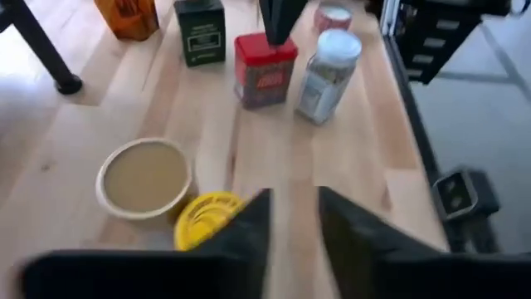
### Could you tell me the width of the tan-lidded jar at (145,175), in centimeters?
6.0 cm.

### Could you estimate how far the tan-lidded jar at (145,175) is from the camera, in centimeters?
16.9 cm.

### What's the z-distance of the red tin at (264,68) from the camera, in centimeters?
29.6 cm.

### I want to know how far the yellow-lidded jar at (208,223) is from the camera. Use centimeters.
15.8 cm.

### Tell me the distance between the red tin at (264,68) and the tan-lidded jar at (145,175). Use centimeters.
18.1 cm.

